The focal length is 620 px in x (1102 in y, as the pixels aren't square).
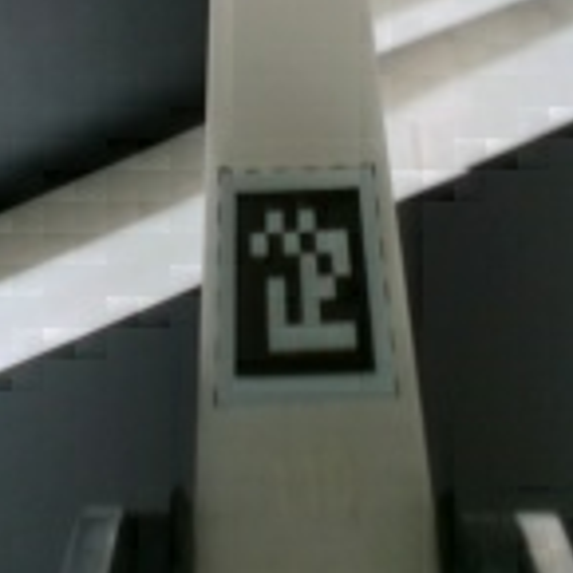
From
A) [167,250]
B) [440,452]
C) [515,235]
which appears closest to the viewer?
[167,250]

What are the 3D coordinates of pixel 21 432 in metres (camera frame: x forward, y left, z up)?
(0.277, 0.117, -0.036)

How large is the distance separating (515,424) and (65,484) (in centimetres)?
21.0

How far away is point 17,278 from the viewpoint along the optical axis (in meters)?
0.215

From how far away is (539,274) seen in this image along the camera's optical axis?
0.271 m

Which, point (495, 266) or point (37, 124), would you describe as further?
point (495, 266)

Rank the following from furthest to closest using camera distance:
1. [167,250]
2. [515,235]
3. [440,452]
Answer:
[440,452] > [515,235] > [167,250]

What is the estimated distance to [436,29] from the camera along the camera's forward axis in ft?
0.660

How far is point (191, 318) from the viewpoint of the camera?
0.264m

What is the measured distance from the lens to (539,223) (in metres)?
0.261

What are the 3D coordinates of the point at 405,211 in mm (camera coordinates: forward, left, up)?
(254, -48, 17)

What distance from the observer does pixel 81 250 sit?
214 millimetres

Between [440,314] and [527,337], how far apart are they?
4.2 cm

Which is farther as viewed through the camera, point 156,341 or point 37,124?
point 156,341

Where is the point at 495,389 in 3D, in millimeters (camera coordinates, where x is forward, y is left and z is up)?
(291, -96, -26)

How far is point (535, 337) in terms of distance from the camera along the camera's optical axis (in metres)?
0.283

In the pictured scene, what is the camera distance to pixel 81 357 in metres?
0.266

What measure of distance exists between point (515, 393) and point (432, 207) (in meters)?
0.075

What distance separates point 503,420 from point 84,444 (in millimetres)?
193

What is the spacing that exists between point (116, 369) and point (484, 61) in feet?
0.540

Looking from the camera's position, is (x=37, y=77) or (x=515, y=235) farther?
(x=515, y=235)

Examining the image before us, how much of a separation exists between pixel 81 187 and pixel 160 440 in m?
0.082

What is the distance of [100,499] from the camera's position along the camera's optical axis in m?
0.294
